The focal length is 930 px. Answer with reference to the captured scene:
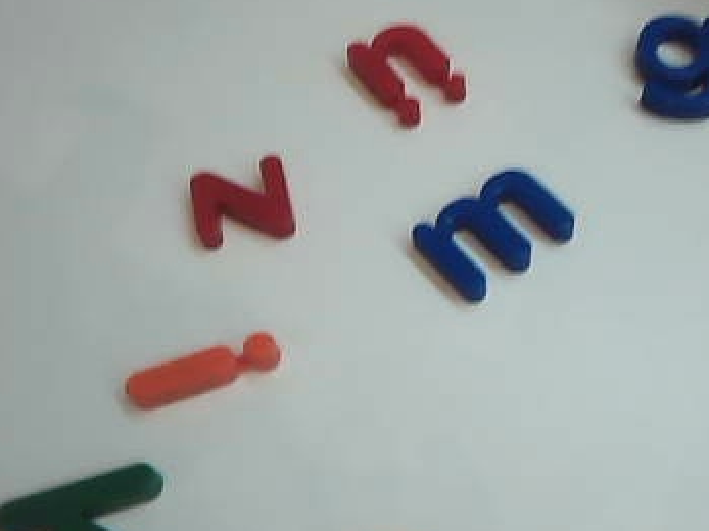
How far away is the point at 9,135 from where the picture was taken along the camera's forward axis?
251 mm

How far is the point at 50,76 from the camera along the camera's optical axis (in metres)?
0.261

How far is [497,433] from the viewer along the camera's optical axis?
0.622ft

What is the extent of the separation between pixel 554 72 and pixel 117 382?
0.134 meters

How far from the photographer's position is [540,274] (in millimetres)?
210

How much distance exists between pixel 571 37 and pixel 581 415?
11.1cm

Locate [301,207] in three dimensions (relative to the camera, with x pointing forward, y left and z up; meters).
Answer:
(0.228, 0.013, 0.014)

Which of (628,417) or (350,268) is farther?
(350,268)

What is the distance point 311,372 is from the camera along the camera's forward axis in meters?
0.203

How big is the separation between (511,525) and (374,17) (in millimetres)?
148

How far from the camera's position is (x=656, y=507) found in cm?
17.7

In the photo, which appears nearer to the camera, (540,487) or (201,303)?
(540,487)

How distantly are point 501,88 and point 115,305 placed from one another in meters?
0.110

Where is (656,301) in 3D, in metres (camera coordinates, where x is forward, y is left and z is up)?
(0.203, -0.068, -0.008)

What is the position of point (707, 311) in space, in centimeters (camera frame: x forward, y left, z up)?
(20.0, -7.8, -1.0)

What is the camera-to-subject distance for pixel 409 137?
9.32 inches

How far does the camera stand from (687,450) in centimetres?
18.3

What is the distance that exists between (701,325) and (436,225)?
0.064m

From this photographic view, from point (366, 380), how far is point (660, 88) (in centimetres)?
10.7

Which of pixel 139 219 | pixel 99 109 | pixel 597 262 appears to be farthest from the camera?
pixel 99 109

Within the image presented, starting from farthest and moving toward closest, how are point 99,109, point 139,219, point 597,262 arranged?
point 99,109 → point 139,219 → point 597,262

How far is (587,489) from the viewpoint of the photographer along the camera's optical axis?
0.181 metres

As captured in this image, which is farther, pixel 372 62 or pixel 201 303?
pixel 372 62
